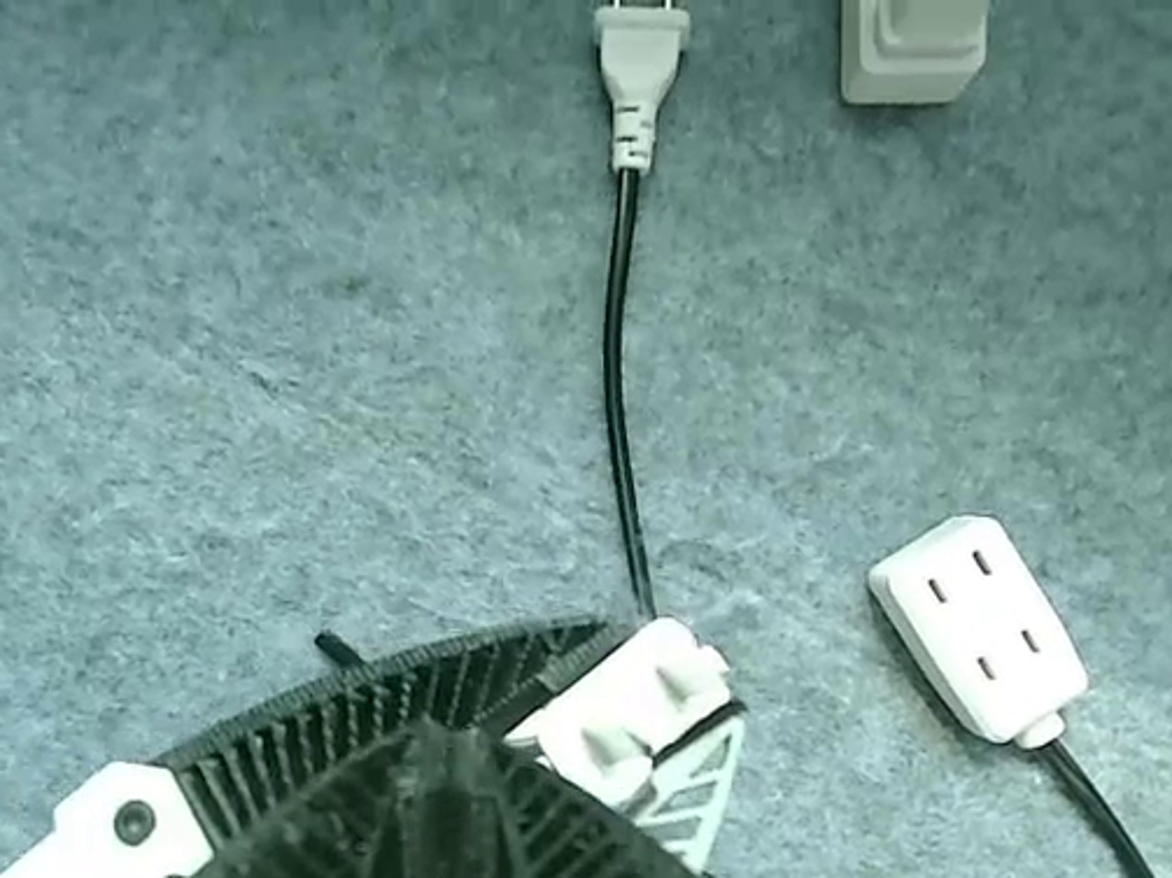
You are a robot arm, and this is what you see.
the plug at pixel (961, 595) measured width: 0.032 m
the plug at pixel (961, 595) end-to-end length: 0.059 m
